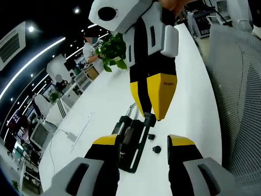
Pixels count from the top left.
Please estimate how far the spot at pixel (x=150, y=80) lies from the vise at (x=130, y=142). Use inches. 7.9
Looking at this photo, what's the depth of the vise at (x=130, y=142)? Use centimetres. 25.5
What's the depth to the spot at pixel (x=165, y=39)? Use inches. 3.2
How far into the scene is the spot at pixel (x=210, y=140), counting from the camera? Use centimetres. 15.4
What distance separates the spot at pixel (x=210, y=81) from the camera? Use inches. 9.9
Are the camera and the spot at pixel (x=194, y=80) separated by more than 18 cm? Yes
